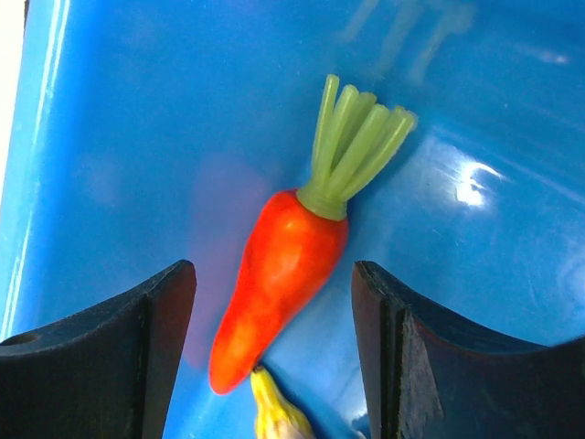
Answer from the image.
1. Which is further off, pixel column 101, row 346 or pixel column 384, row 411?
Pixel column 384, row 411
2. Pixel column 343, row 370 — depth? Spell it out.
Twenty centimetres
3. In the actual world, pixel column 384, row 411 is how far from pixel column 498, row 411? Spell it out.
Five centimetres
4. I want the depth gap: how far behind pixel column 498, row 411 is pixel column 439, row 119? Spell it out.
Eleven centimetres
